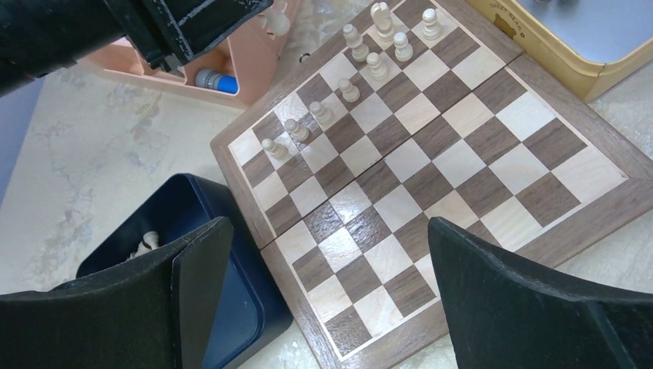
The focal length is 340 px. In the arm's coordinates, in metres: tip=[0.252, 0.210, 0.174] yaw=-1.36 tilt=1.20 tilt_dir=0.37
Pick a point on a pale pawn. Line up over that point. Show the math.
Pale pawn: at (359, 48)
Going straight down, the gripper lands at: (397, 250)
Error right in the picture: about -0.020 m
Error up in the picture: about 0.185 m
Picture right, in the arm's axes = (cos(yaw), sin(yaw)) = (cos(-1.36), sin(-1.36)) = (0.209, -0.978)
Picture up, in the arm's axes = (-sin(yaw), cos(yaw)) = (0.978, 0.209)
Move = error right * picture right + error up * picture up = -0.020 * (0.209, -0.978) + 0.185 * (0.978, 0.209) = (0.177, 0.058) m
Target = tip + move = (0.252, 0.210) + (0.177, 0.058) = (0.429, 0.268) m
Length of the move = sqrt(0.177^2 + 0.058^2) = 0.186 m
Lined up already (within 0.02 m)? 0.186 >= 0.02, so no
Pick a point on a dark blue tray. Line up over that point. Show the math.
Dark blue tray: at (173, 215)
Going straight down, the gripper lands at: (397, 250)
Error right in the picture: about -0.261 m
Error up in the picture: about 0.052 m
Picture right, in the arm's axes = (cos(yaw), sin(yaw)) = (cos(-1.36), sin(-1.36)) = (0.209, -0.978)
Picture up, in the arm's axes = (-sin(yaw), cos(yaw)) = (0.978, 0.209)
Move = error right * picture right + error up * picture up = -0.261 * (0.209, -0.978) + 0.052 * (0.978, 0.209) = (-0.004, 0.266) m
Target = tip + move = (0.252, 0.210) + (-0.004, 0.266) = (0.248, 0.476) m
Length of the move = sqrt((-0.004)^2 + 0.266^2) = 0.266 m
Lined up already (within 0.02 m)? 0.266 >= 0.02, so no
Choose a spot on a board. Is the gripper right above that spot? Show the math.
Board: at (466, 142)
Going straight down, the gripper lands at: (397, 250)
Error right in the picture: about 0.062 m
Error up in the picture: about 0.084 m
Picture right, in the arm's axes = (cos(yaw), sin(yaw)) = (cos(-1.36), sin(-1.36)) = (0.209, -0.978)
Picture up, in the arm's axes = (-sin(yaw), cos(yaw)) = (0.978, 0.209)
Move = error right * picture right + error up * picture up = 0.062 * (0.209, -0.978) + 0.084 * (0.978, 0.209) = (0.095, -0.043) m
Target = tip + move = (0.252, 0.210) + (0.095, -0.043) = (0.347, 0.167) m
Length of the move = sqrt(0.095^2 + (-0.043)^2) = 0.104 m
Lined up (within 0.02 m)? 0.104 >= 0.02, so no
